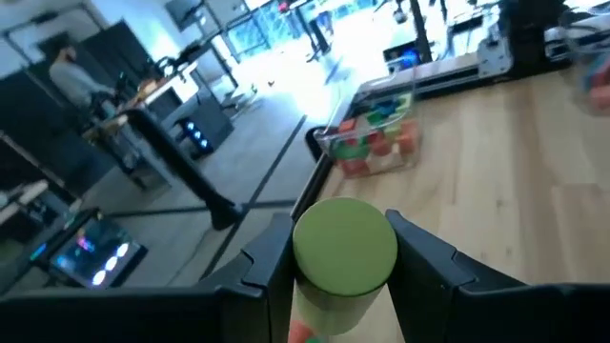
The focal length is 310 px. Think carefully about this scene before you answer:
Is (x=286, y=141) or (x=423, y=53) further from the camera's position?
(x=286, y=141)

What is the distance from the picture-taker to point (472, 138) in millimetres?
521

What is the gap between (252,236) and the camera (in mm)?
1991

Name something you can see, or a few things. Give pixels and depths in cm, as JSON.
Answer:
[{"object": "green cylinder block", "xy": [345, 247], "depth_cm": 8.7}]

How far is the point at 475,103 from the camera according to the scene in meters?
0.59

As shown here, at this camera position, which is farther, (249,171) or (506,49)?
(249,171)

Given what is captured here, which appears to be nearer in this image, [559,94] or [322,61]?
[559,94]

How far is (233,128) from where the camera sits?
3.91 meters

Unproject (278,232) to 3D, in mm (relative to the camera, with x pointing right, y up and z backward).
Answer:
(-8, -16, -87)

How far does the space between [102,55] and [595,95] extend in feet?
13.37

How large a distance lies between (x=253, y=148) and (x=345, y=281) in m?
3.11

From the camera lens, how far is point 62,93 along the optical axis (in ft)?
10.31

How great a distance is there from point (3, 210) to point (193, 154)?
177.9 centimetres

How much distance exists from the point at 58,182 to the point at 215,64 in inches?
93.89

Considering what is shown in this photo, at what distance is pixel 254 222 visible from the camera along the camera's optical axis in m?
2.10

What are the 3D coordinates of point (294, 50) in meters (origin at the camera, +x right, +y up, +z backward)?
(-0.182, 1.739, -4.321)

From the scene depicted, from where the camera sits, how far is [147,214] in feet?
9.79

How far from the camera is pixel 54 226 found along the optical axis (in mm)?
2274
